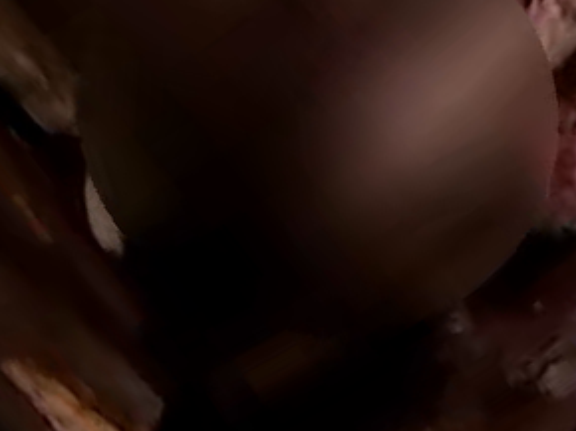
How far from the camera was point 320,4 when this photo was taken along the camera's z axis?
1.071m

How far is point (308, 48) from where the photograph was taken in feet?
3.580

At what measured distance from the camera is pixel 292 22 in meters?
1.070

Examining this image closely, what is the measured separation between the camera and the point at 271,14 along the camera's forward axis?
104.2cm

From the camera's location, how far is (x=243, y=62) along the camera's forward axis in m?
1.074

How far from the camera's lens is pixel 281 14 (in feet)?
3.449

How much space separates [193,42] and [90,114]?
11.7 cm

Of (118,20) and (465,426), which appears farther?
(118,20)

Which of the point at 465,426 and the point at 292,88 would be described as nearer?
the point at 465,426

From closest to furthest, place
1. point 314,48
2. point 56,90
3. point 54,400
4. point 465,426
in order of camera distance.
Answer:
point 54,400, point 465,426, point 56,90, point 314,48

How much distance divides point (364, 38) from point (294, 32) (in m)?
0.079

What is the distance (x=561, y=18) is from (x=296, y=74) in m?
0.304

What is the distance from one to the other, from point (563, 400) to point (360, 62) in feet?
1.328

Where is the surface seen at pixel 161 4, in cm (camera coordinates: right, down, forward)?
(-11.1, -18.6, 102.9)

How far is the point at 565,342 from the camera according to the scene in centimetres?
88.3

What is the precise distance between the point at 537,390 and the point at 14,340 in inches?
15.17

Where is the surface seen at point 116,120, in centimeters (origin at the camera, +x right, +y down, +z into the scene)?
(-15.1, -8.4, 102.6)

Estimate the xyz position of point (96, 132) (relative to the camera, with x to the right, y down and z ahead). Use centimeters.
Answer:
(-16.8, -7.3, 102.4)

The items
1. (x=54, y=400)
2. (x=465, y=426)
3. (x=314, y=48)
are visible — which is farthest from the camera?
(x=314, y=48)

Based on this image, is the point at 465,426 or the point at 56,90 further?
the point at 56,90

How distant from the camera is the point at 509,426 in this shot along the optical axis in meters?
0.865

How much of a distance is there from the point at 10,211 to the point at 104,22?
7.61 inches

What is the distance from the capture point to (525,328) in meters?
0.890
